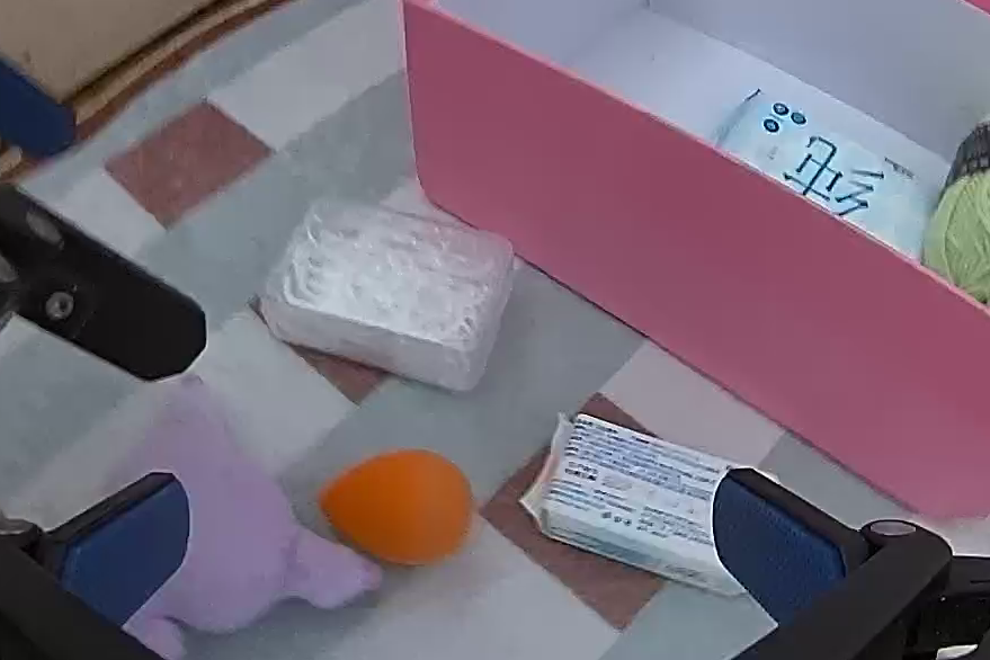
nearest to cam (the rug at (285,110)|the orange ball):
the orange ball
object width the orange ball:
1.8 inches
